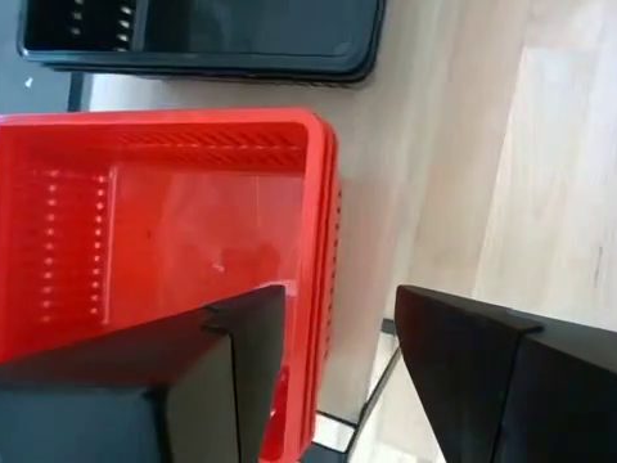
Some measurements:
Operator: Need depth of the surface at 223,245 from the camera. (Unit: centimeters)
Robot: 32.8
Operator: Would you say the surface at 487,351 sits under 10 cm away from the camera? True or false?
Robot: True
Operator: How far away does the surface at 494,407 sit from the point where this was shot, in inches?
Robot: 2.6
